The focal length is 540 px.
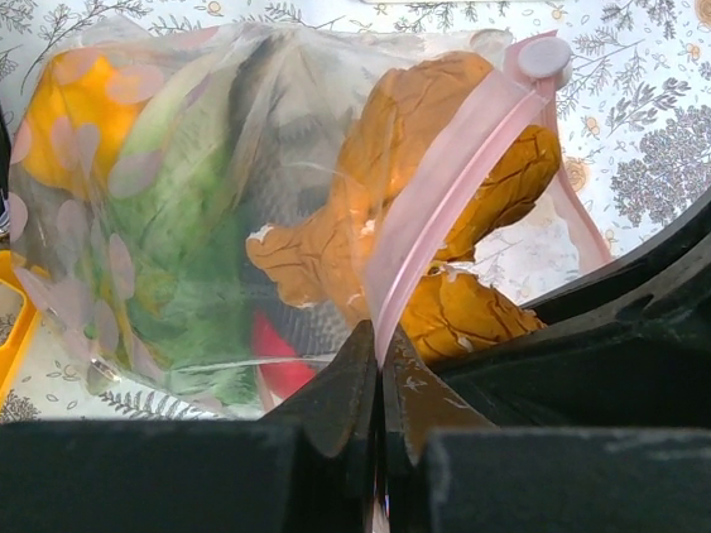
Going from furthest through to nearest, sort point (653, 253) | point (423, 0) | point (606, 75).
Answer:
1. point (606, 75)
2. point (423, 0)
3. point (653, 253)

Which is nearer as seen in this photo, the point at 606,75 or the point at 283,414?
the point at 283,414

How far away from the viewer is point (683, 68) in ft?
1.596

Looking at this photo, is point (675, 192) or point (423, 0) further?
point (675, 192)

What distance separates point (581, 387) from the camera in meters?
0.120

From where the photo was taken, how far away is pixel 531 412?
13.1cm

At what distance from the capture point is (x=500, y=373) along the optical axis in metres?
0.131

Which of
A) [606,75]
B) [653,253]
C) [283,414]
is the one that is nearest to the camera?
[283,414]

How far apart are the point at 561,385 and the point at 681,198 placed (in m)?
0.445

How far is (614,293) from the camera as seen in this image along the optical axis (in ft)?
0.449

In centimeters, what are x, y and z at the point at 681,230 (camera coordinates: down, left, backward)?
(-0.9, -7.8, -12.5)

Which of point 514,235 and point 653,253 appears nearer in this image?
point 653,253

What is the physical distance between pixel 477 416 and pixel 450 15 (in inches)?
16.34

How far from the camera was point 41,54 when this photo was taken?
35.2 cm

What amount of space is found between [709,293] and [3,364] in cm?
34.9

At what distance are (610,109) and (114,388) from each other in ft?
1.473

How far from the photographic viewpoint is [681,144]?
0.482m

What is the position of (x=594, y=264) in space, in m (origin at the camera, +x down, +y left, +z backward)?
(-0.002, -0.202, -0.446)

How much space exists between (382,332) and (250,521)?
0.316 ft

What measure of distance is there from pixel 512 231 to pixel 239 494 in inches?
16.65

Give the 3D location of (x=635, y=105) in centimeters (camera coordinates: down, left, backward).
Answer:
(-14.5, -25.2, -47.0)

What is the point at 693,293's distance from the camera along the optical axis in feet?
0.310

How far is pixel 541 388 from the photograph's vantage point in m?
0.127
